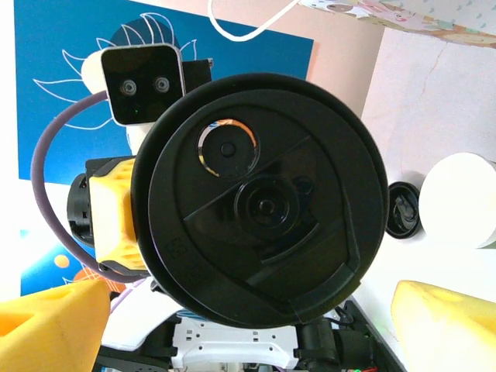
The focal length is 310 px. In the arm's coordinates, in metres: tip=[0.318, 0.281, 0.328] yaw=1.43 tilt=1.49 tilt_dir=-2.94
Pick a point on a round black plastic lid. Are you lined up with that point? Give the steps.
Round black plastic lid: at (260, 201)
Going straight down, the gripper lands at: (252, 295)
Error right in the picture ≈ 0.018 m
Error up in the picture ≈ 0.023 m
Picture right, in the arm's axes = (cos(yaw), sin(yaw)) = (cos(1.43), sin(1.43)) = (0.140, 0.990)
Picture up, in the arm's axes = (-sin(yaw), cos(yaw)) = (-0.990, 0.140)
Move = error right * picture right + error up * picture up = 0.018 * (0.140, 0.990) + 0.023 * (-0.990, 0.140) = (-0.020, 0.021) m
New position = tip + move = (0.318, 0.281) + (-0.020, 0.021) = (0.298, 0.302) m
Distance to move = sqrt((-0.020)^2 + 0.021^2) = 0.029 m
Lined up (within 0.02 m)? 0.029 >= 0.02, so no
